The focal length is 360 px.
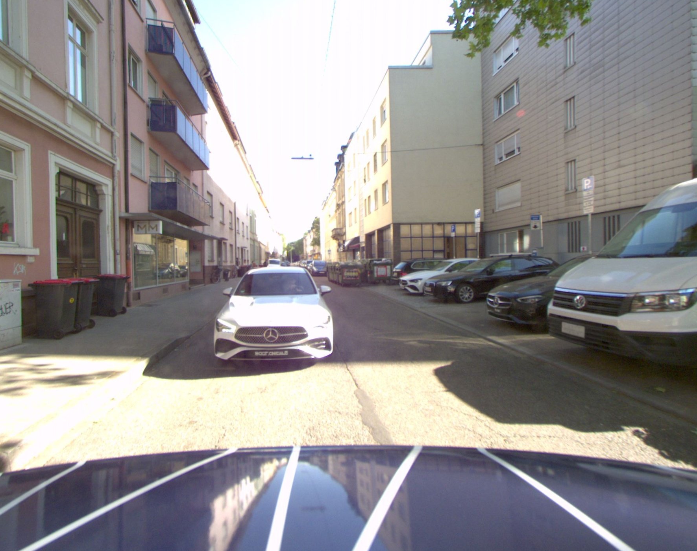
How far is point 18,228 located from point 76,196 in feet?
8.73

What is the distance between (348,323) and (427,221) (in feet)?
52.6

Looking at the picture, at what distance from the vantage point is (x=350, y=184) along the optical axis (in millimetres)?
39562

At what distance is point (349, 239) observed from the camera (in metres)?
41.4

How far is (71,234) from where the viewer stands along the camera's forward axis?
24.8 ft

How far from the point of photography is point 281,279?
668 centimetres

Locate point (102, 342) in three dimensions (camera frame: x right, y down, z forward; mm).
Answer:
(-4742, 1296, 6317)

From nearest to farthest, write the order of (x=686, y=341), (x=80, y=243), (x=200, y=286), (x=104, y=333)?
(x=686, y=341) < (x=104, y=333) < (x=80, y=243) < (x=200, y=286)

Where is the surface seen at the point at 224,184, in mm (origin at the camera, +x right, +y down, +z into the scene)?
(-9351, -6807, 25569)

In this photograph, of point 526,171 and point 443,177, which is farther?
point 443,177

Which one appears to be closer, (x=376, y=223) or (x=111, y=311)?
(x=111, y=311)

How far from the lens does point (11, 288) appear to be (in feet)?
18.2

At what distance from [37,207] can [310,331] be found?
6.02 meters

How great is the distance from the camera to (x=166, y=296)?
13.2 meters

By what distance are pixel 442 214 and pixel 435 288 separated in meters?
12.7

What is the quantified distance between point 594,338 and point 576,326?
9.9 inches

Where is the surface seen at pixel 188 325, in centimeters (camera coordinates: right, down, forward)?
(-413, 128, 869)

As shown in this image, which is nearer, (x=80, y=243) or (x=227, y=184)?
(x=80, y=243)

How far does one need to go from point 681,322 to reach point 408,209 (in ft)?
65.4

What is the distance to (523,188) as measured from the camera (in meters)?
20.8

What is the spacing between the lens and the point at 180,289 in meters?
15.0

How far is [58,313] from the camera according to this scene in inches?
223

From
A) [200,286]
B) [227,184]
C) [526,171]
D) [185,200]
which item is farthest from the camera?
[227,184]
